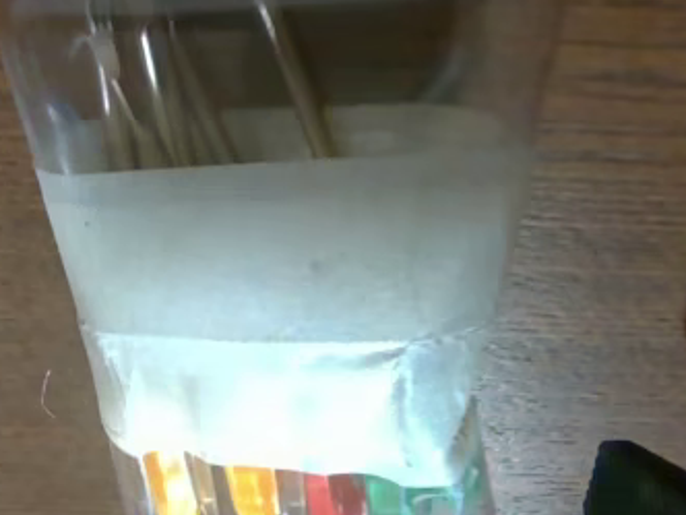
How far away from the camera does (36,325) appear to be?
0.127 meters

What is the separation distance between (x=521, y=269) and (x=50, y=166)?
0.090 metres

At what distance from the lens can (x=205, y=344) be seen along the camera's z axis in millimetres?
92

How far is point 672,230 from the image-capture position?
0.134 meters

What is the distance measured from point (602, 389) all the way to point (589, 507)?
5.2 centimetres

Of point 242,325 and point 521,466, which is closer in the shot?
point 242,325

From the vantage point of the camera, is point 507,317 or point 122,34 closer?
point 122,34

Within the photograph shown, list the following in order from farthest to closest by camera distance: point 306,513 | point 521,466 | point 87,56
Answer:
point 521,466 → point 306,513 → point 87,56

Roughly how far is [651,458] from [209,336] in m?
0.058

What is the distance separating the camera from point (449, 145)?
0.269 feet

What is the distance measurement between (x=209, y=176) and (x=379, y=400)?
1.58 inches

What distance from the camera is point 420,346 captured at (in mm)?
93

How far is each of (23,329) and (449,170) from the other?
0.092 m

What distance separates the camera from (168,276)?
86mm

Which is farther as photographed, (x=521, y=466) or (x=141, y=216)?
(x=521, y=466)

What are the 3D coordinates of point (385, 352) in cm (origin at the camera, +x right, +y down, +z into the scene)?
(0.5, 1.3, 9.3)

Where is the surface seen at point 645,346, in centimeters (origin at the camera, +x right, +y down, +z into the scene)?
(6.1, 1.8, 14.5)

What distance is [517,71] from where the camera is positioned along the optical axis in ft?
0.272

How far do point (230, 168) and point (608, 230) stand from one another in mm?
82

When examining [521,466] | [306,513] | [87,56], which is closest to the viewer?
[87,56]

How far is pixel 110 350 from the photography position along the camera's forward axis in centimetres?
9.4

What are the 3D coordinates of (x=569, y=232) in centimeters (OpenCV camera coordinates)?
(4.2, -0.5, 13.2)

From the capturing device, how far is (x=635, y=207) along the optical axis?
131 mm
